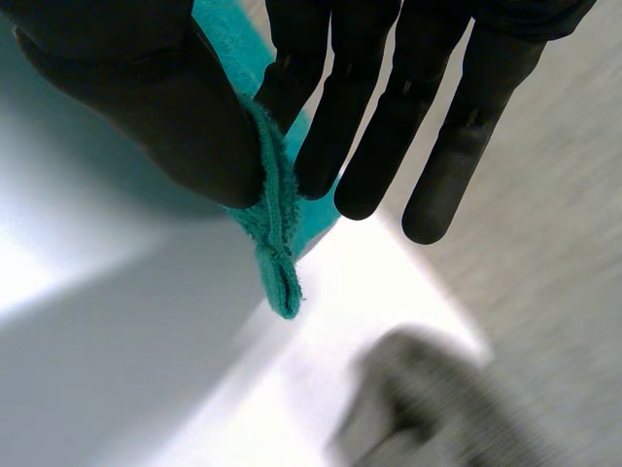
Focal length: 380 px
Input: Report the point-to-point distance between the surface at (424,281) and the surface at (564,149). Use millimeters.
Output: 258 mm
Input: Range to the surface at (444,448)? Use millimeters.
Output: 213 mm
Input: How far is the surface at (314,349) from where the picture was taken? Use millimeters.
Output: 297 mm
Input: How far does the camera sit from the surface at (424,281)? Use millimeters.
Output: 589 mm
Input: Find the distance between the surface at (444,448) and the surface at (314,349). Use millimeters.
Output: 114 mm
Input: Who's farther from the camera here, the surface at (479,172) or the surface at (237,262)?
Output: The surface at (479,172)
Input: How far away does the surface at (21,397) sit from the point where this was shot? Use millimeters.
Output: 151 mm
